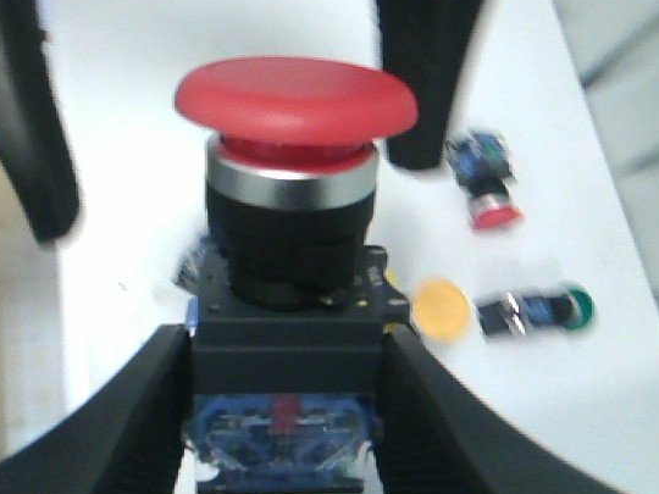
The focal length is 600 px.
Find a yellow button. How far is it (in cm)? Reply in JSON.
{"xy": [439, 305], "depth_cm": 40.2}
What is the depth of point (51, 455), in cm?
7.1
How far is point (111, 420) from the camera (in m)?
0.08
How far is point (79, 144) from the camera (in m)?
0.38
